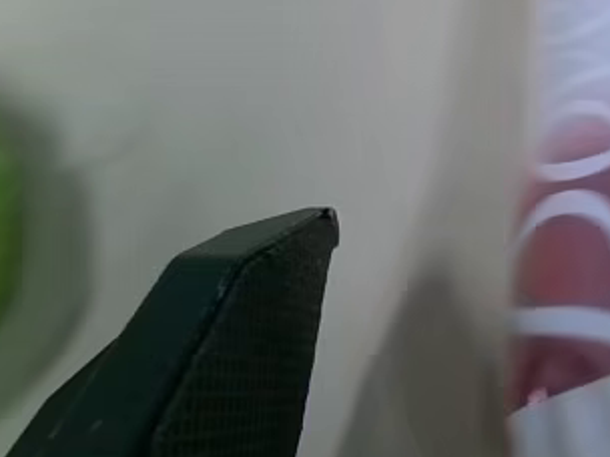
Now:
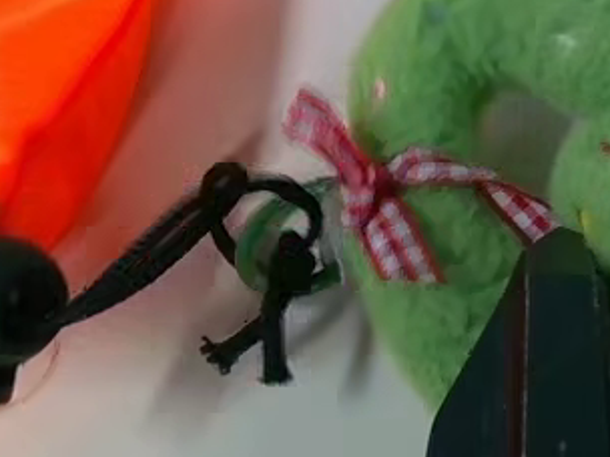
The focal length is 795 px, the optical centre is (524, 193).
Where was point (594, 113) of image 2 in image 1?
moved
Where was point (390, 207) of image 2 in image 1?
out of view
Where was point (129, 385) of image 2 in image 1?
out of view
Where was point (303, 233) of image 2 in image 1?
out of view
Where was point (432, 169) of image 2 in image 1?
out of view
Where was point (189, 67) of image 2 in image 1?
out of view
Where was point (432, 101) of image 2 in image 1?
out of view
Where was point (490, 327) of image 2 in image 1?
on the gripper
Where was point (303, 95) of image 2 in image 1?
out of view
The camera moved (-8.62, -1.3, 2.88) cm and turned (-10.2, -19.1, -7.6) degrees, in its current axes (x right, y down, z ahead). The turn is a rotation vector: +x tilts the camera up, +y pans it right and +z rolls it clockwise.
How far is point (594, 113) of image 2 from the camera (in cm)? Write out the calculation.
Same point in image 1: it moved, so can't triangulate
Depth by eye: about 9.6 cm
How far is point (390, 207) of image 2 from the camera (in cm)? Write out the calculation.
Same point in image 1: out of view, so can't triangulate
Depth by eye: about 10.0 cm
